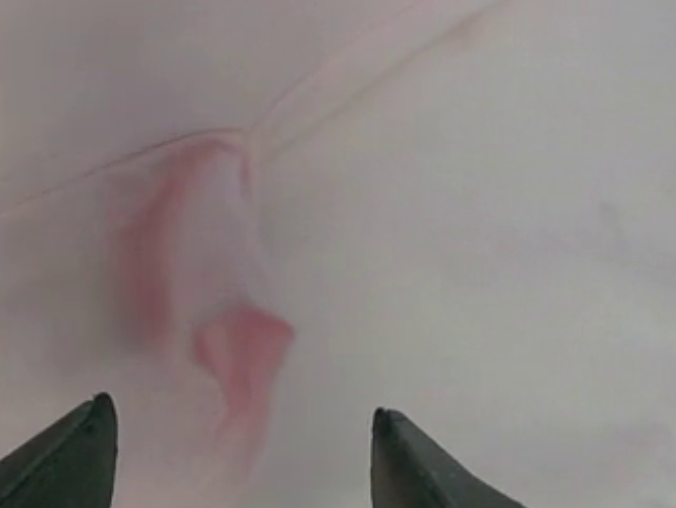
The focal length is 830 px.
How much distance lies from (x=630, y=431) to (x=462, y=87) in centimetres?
14.0

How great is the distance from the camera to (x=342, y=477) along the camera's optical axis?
9.68 inches

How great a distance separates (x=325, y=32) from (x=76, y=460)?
0.151 metres

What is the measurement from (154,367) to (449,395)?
0.097 meters

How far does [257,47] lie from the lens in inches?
8.82

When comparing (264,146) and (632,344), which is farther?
(632,344)

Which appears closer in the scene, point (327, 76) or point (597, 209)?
point (327, 76)

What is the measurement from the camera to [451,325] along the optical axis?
10.25 inches

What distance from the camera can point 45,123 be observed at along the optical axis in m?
0.199

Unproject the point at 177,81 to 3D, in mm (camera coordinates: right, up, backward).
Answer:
(-41, 44, -214)

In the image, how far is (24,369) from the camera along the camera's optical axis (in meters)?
0.200

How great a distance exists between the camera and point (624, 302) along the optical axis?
294mm

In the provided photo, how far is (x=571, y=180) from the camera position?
10.95 inches

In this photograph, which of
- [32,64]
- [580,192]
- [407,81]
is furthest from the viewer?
[580,192]

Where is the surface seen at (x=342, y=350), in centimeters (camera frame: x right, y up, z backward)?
(0.1, -2.9, -24.3)

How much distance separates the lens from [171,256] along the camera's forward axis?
216 millimetres

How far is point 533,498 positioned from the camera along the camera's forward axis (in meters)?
0.282

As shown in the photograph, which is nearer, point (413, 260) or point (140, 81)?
point (140, 81)

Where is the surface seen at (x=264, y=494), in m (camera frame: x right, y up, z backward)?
(-0.021, -0.070, -0.234)

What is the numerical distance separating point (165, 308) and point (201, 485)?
0.051 meters

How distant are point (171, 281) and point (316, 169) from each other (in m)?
0.052

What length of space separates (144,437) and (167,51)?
0.101m

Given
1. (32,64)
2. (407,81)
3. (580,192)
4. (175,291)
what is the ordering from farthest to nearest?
(580,192), (407,81), (175,291), (32,64)
